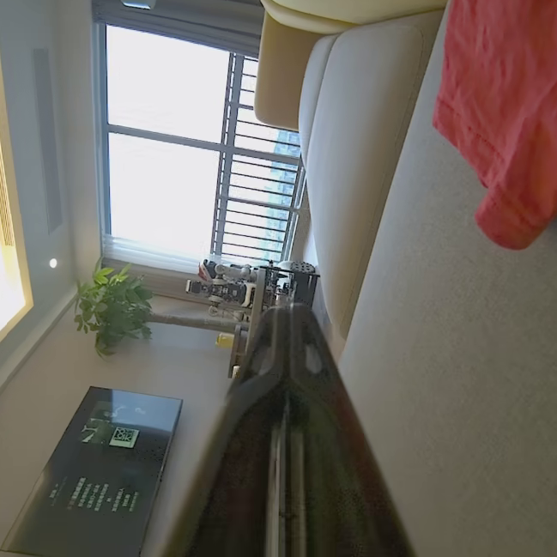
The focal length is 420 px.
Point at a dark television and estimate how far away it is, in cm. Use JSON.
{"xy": [85, 512], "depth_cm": 251.8}
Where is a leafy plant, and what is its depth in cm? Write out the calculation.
Position in the image: (112, 300)
Opposite edges: (76, 308), (150, 311)
Size in pixels = sqrt((150 - 76)**2 + (311 - 308)**2) = 74 px
True size ~ 63.5 cm
Distance = focal length * true size / size in pixels = 420 * 63.5 / 74 = 360.4 cm
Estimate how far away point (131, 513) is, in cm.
254.8
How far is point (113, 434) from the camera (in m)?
2.968
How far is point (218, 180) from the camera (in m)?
4.252
